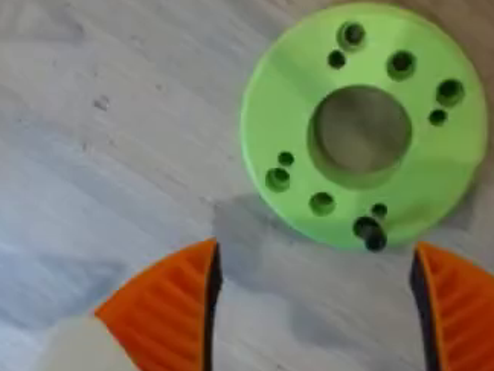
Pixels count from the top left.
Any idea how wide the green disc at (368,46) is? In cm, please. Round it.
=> about 9 centimeters
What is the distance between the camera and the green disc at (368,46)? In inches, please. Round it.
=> about 7 inches
